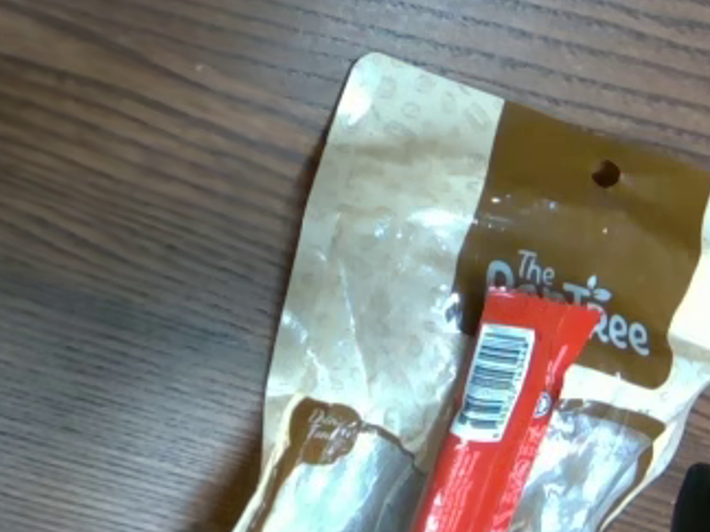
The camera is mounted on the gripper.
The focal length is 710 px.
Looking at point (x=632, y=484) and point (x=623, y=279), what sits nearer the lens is point (x=623, y=279).
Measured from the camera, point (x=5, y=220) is nineteen centimetres away.
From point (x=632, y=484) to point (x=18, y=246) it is twenty-one centimetres.
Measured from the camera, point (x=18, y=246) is twenty centimetres away.
